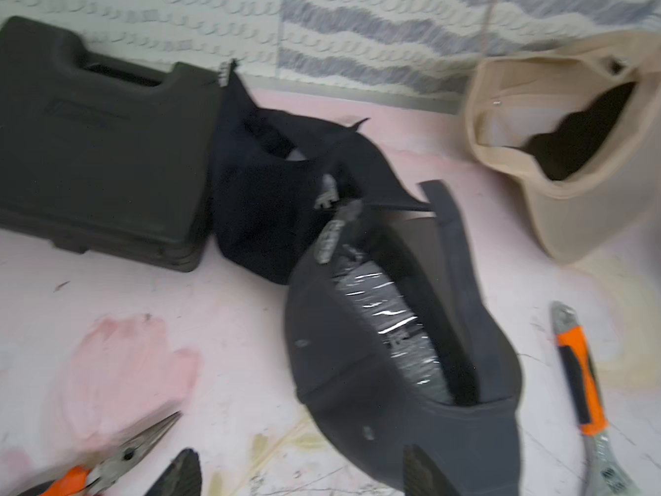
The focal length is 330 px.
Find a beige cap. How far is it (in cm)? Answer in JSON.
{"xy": [530, 88], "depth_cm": 41.9}
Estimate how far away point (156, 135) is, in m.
0.30
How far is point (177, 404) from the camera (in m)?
0.29
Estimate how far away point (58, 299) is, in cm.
30.3
